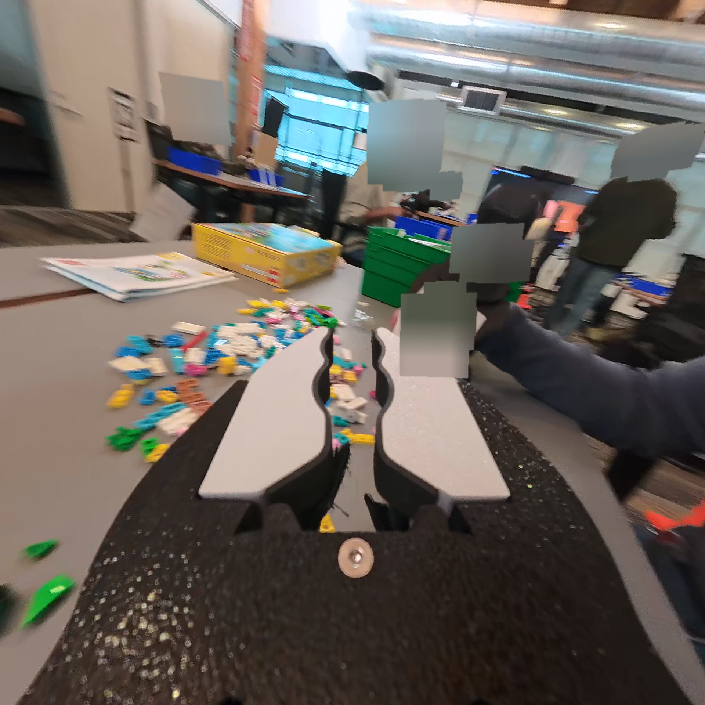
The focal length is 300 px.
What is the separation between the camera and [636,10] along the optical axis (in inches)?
129.16

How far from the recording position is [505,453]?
7.2 cm

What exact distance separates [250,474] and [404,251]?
526 millimetres

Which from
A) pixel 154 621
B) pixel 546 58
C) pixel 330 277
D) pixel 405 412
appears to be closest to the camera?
pixel 154 621

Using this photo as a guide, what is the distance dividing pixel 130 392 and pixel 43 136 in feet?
13.97

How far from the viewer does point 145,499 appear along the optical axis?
0.06 m

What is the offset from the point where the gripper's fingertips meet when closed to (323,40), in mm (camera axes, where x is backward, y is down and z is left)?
(-3594, -3937, 364)

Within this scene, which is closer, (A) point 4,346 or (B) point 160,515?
(B) point 160,515

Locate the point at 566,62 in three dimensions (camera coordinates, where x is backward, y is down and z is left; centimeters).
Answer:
(-364.8, -357.5, -264.3)

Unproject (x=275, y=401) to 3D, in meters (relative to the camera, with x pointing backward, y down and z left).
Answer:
(-0.087, 0.014, 0.022)

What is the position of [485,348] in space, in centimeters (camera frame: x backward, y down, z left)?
(-37.6, -0.5, -17.0)

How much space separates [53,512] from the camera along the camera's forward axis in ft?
0.49

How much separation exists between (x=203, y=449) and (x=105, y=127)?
4.64 meters

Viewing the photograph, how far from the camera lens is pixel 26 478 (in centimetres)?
16.1

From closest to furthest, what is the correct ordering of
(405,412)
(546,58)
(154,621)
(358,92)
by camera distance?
(154,621), (405,412), (546,58), (358,92)

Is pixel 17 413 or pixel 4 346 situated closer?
pixel 17 413

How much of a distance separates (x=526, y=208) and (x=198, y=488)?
0.907 feet

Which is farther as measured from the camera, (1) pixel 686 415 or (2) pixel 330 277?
(2) pixel 330 277

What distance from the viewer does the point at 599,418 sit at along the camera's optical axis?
0.35m

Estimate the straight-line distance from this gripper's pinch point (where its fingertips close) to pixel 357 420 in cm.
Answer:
14.2

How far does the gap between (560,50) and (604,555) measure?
529.0 cm

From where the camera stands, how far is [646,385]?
345 millimetres

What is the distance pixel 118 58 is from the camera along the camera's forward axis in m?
2.99

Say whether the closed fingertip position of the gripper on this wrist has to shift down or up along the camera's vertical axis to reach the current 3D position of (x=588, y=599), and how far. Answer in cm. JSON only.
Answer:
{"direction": "down", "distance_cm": 5.0}

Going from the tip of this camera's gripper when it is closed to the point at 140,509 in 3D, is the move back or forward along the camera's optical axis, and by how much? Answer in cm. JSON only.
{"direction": "back", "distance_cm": 8.4}

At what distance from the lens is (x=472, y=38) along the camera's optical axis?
3.53 m

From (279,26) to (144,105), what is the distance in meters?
2.06
